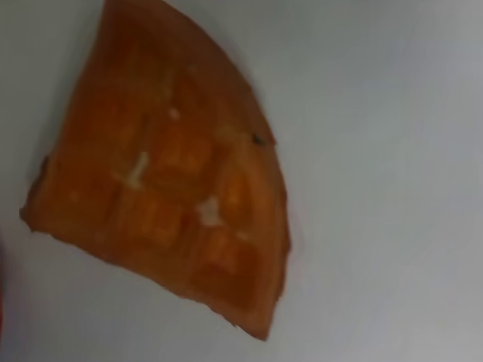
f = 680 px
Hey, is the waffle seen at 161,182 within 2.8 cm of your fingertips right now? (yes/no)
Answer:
No
